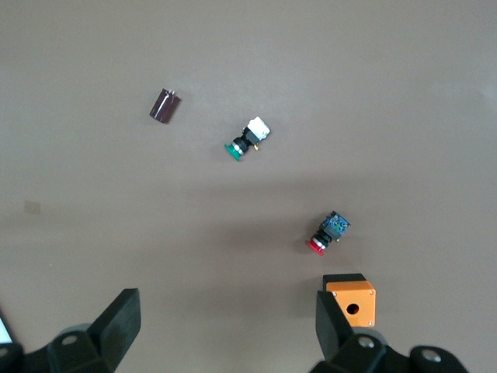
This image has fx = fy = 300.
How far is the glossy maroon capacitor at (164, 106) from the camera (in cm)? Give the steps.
True size ≈ 5.4 cm
Endpoints: (158, 119), (173, 91)
Apparent size = √((173 − 158)² + (119 − 91)²) = 32 px
Depth = focal length × true size ÷ apparent size = 300 × 5.4 ÷ 32 = 50.6 cm
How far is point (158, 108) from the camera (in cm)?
50.0
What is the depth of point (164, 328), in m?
0.597
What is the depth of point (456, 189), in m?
0.542
